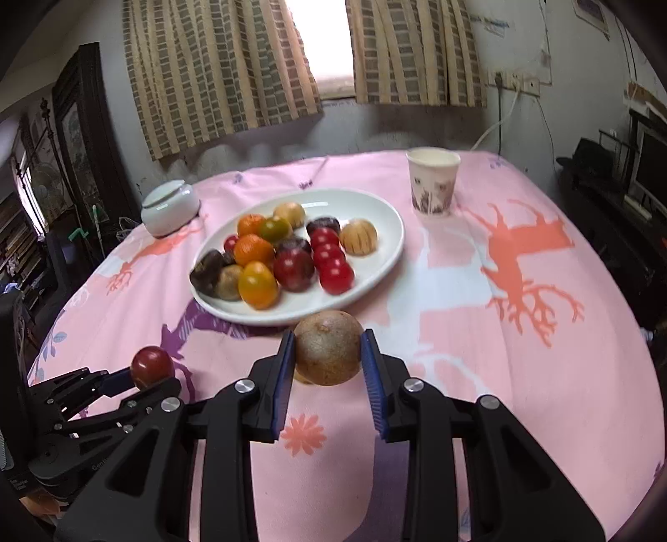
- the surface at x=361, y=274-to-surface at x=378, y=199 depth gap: 6.5 centimeters
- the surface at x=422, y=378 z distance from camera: 16.9 centimeters
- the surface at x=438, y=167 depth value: 26.2 centimeters
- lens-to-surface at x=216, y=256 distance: 24.7 centimeters
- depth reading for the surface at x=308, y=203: 37.9 centimeters
